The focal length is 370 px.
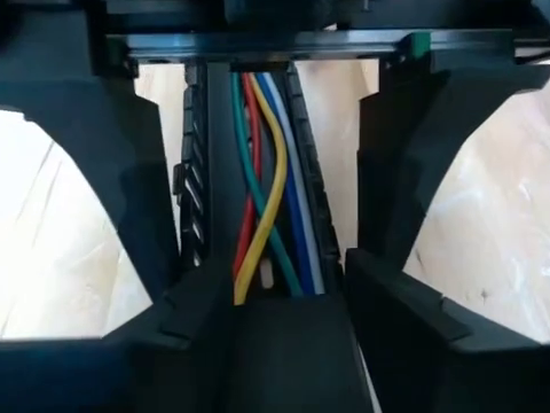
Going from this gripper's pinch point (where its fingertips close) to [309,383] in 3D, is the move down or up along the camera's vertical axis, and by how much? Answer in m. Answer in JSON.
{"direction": "down", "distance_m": 0.024}

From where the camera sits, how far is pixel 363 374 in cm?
8.9

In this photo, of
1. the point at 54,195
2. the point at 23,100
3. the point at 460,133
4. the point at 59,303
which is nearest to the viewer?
the point at 23,100

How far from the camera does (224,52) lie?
9.9 cm

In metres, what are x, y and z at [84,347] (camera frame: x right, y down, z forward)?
(-0.018, 0.013, 0.034)

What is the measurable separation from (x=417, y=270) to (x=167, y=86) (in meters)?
0.188

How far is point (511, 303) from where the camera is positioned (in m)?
0.151

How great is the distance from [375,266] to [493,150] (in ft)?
0.475

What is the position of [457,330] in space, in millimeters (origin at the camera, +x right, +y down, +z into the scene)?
(30, 21, 62)

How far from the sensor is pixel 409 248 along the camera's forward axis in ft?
0.374

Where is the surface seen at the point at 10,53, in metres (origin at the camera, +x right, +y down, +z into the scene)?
(-0.058, -0.033, 0.078)

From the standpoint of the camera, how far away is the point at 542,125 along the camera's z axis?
0.204m

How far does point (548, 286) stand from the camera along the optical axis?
6.08 inches

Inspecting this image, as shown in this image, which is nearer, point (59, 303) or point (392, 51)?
point (392, 51)

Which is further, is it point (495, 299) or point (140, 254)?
point (495, 299)

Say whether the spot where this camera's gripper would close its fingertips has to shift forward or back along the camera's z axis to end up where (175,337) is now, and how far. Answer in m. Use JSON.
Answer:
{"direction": "back", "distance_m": 0.051}

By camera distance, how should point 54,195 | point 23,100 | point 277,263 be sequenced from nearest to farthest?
1. point 23,100
2. point 277,263
3. point 54,195

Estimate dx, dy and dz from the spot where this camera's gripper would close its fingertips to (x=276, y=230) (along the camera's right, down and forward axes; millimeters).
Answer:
(-6, -9, 37)

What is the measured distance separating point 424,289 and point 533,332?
0.100m

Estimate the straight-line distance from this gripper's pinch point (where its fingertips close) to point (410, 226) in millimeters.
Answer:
36

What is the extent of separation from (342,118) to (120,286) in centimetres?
14.8

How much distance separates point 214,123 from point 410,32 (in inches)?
4.04

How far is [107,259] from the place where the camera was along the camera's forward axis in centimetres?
17.1

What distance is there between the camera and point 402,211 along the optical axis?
10.9 centimetres

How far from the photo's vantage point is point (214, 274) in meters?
0.084

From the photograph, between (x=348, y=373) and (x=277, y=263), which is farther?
(x=277, y=263)

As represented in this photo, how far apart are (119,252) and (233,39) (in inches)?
4.64
